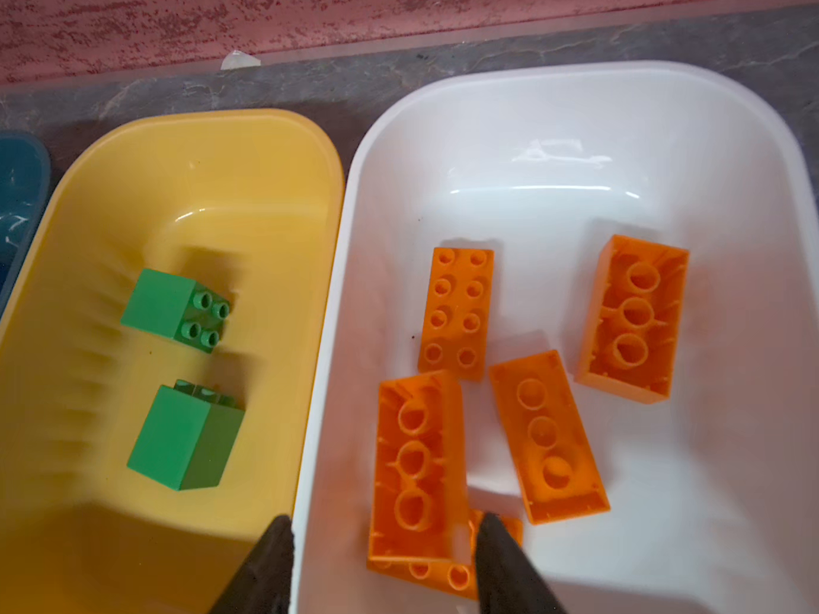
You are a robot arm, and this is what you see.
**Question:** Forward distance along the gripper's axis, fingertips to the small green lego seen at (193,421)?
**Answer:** 8.7 cm

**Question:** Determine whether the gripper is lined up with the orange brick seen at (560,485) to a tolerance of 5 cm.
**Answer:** No

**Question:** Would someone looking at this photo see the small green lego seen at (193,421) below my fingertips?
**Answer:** No

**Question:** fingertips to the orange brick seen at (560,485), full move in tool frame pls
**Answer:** Right: 7.8 cm; down: 4.7 cm; forward: 5.6 cm

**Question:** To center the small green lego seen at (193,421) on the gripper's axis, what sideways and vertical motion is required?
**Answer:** Left: 8.5 cm; down: 4.0 cm

